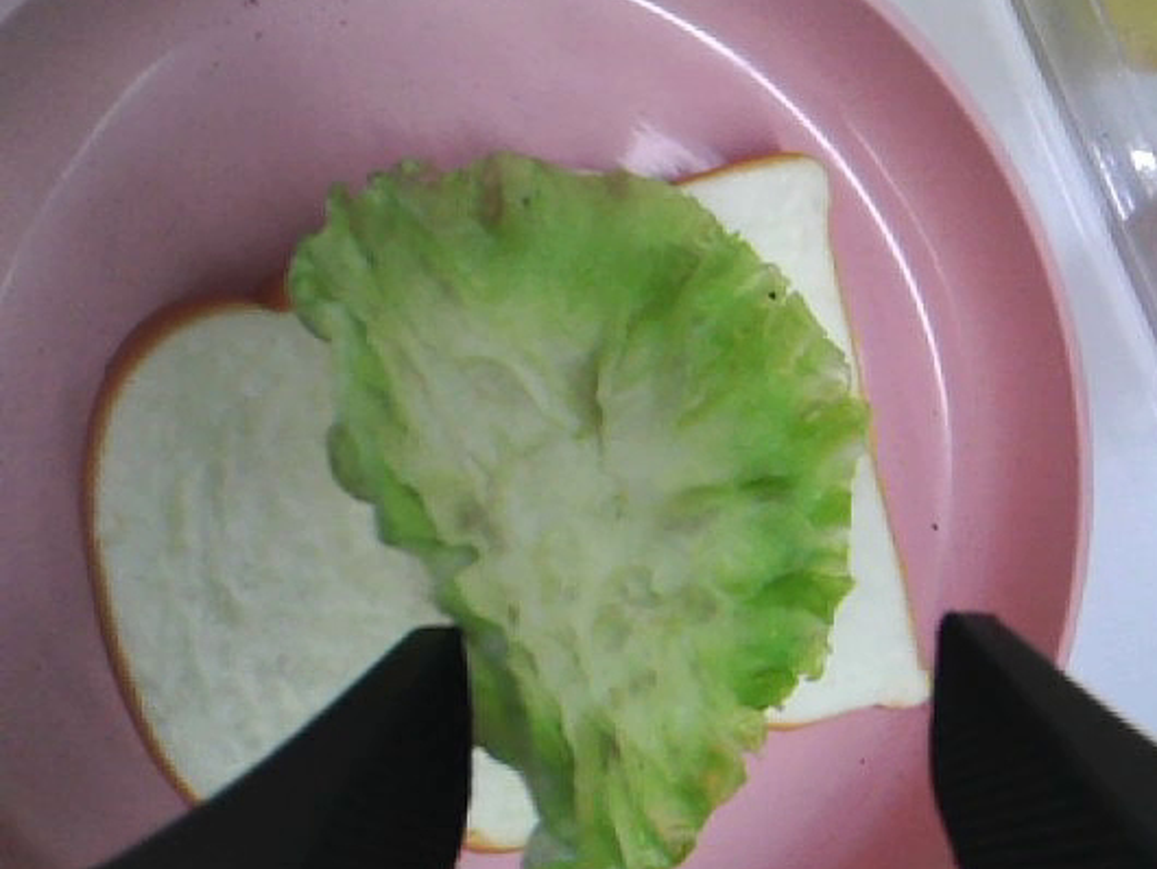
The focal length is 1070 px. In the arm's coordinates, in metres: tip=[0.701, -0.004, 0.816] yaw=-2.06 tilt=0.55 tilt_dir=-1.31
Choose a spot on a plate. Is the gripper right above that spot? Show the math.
Plate: at (191, 84)
Going straight down, the gripper lands at: (501, 588)
Gap right in the picture ≈ -0.051 m
Gap up in the picture ≈ 0.081 m
Picture right, in the arm's axes = (cos(yaw), sin(yaw)) = (cos(-2.06), sin(-2.06)) = (-0.470, -0.883)
Picture up, in the arm's axes = (-sin(yaw), cos(yaw)) = (0.883, -0.470)
Move = gap right × picture right + gap up × picture up = -0.051 × (-0.470, -0.883) + 0.081 × (0.883, -0.470) = (0.095, 0.007) m
Target = tip + move = (0.701, -0.004) + (0.095, 0.007) = (0.796, 0.003) m
Length of the move = √(0.095² + 0.007²) = 0.095 m
Lined up (within 0.02 m)? 0.095 ≥ 0.02, so no
